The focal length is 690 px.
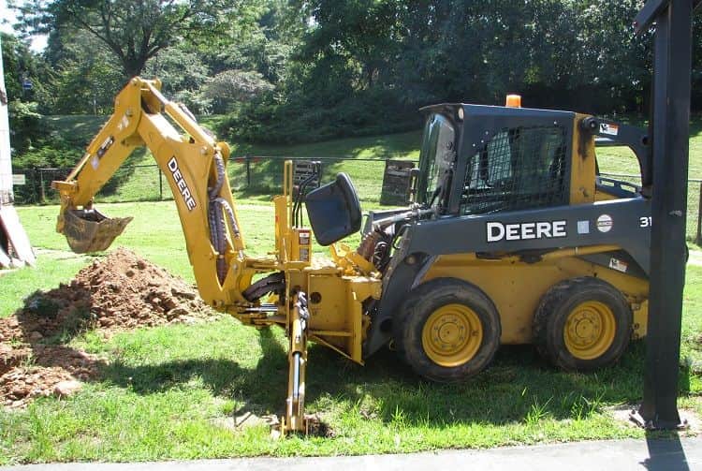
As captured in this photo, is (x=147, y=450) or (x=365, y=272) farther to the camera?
(x=365, y=272)

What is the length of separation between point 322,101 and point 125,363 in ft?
93.4

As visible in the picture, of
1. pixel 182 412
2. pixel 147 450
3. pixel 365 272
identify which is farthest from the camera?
pixel 365 272

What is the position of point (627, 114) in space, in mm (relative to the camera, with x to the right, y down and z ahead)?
(12835, -5603, 32188)

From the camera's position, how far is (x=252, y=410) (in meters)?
5.52

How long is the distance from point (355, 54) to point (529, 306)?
2935 cm

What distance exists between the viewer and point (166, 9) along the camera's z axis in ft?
111

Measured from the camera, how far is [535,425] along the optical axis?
504 cm

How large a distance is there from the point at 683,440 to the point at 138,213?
55.0 feet

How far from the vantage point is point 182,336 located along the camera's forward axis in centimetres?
731

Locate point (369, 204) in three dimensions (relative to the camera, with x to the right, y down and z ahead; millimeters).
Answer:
(517, -875, 19641)

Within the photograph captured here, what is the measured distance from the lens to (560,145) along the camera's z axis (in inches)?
243

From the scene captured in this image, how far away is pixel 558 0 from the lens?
29062mm

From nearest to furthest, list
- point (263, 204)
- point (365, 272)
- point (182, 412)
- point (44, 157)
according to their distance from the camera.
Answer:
point (182, 412), point (365, 272), point (263, 204), point (44, 157)

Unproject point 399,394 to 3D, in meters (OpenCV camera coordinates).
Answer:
(0.40, 1.31, 5.70)

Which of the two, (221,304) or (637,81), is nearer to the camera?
(221,304)

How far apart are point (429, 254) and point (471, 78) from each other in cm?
2649

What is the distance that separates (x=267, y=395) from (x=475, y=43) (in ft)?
88.1

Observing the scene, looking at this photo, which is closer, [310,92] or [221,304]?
[221,304]

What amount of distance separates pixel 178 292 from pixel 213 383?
8.62 ft

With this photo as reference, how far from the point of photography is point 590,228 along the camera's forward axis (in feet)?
20.1

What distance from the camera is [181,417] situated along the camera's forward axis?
529cm

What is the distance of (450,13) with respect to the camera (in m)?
30.5
